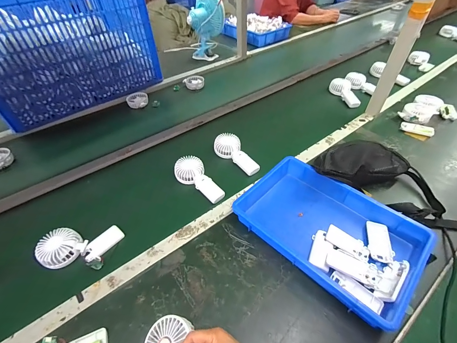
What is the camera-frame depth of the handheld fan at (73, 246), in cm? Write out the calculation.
Opposite edges: (36, 243), (122, 239)
Physical span across the line of sight: about 19.9 cm
Span in the image = sqrt((122 - 36)^2 + (243 - 239)^2) = 86 px
Focal length: about 230 px
Depth = focal length * physical span / span in the image = 230 * 19.9 / 86 = 53.2 cm
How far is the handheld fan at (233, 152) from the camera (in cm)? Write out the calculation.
Opposite edges: (214, 139), (260, 168)
Physical span across the line of sight: about 17.3 cm
Span in the image = sqrt((260 - 214)^2 + (168 - 139)^2) = 54 px
Depth = focal length * physical span / span in the image = 230 * 17.3 / 54 = 73.7 cm
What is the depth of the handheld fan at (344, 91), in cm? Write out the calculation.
Opposite edges: (331, 81), (360, 104)
Physical span across the line of sight: about 16.0 cm
Span in the image = sqrt((360 - 331)^2 + (104 - 81)^2) = 37 px
Depth = focal length * physical span / span in the image = 230 * 16.0 / 37 = 99.5 cm
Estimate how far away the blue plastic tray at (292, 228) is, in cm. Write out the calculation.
Opposite edges: (240, 195), (416, 289)
Physical span across the line of sight: about 45.8 cm
Span in the image = sqrt((416 - 240)^2 + (289 - 195)^2) = 200 px
Depth = focal length * physical span / span in the image = 230 * 45.8 / 200 = 52.7 cm
